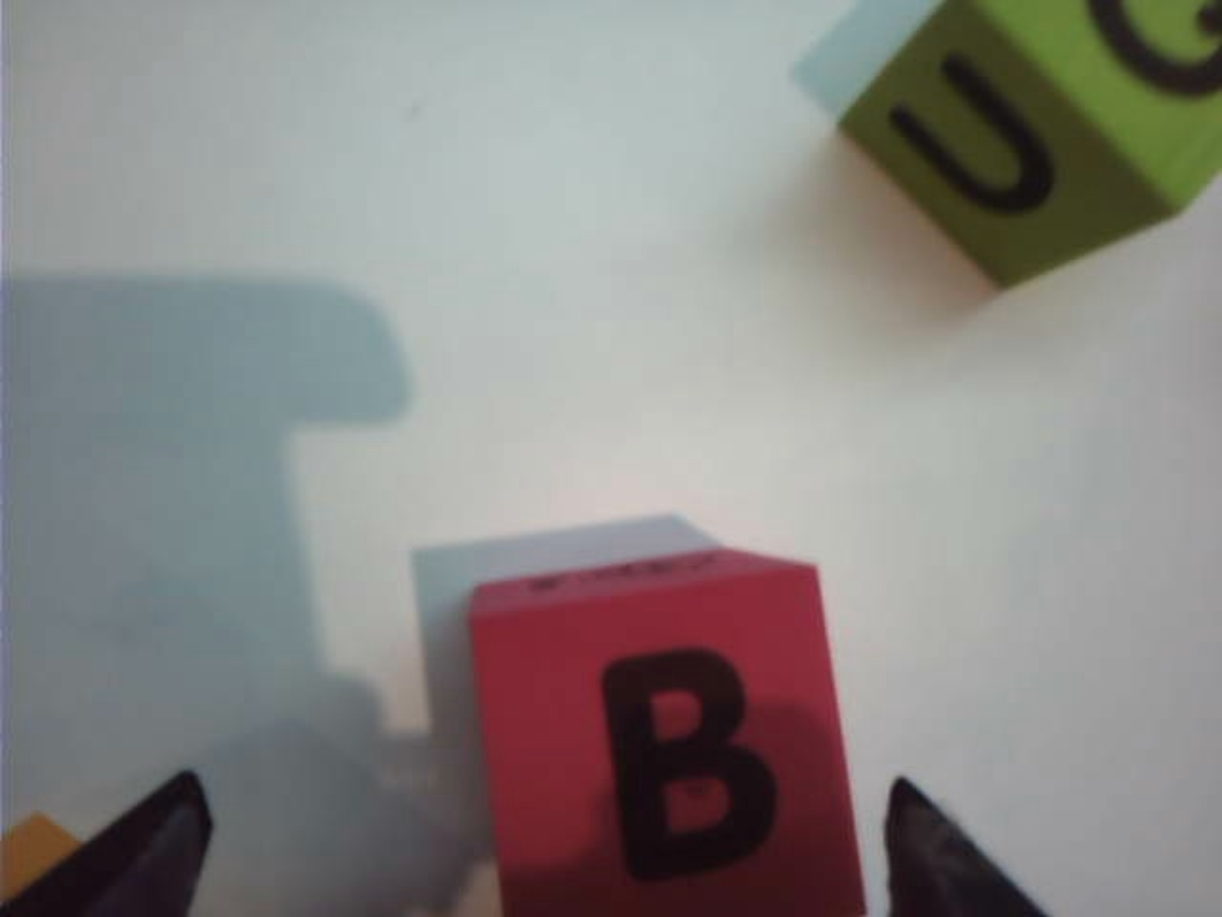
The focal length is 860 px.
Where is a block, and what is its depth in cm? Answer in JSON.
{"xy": [669, 774], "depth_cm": 12.0}
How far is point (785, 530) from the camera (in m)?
0.177
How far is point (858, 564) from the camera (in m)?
0.179
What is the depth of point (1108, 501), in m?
0.188
